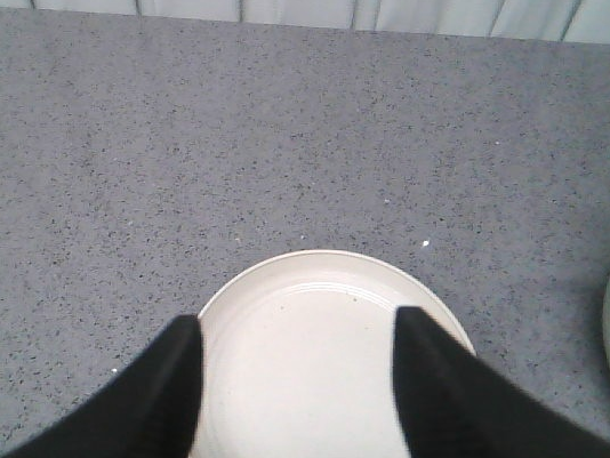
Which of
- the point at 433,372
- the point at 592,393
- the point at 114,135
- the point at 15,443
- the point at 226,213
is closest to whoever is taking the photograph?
the point at 433,372

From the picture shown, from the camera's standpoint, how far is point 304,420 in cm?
36.6

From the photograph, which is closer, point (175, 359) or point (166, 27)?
point (175, 359)

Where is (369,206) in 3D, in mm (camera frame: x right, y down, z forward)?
(55, -20, 487)

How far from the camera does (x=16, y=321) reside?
41.0 cm

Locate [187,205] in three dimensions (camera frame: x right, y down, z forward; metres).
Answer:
(-0.099, -0.020, 0.479)

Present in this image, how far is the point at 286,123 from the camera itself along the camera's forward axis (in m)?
0.55

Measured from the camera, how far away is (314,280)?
423 millimetres

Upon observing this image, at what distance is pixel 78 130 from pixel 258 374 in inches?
11.72

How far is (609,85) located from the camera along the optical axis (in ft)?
1.97

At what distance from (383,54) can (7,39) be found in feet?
1.33

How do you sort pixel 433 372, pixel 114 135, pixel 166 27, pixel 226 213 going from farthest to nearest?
1. pixel 166 27
2. pixel 114 135
3. pixel 226 213
4. pixel 433 372

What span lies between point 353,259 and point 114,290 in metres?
0.18

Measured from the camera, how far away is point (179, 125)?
53.8 centimetres

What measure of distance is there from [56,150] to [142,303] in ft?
0.61

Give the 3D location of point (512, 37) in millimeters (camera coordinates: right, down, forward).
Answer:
(234, -218, 643)

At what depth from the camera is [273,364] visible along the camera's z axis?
0.39 metres

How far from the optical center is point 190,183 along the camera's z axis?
49.4 cm

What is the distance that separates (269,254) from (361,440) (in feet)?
0.51

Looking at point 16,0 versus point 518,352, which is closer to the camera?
point 518,352

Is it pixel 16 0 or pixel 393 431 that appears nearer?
pixel 393 431

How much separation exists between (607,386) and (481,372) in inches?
14.41

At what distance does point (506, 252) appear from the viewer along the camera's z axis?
463 mm
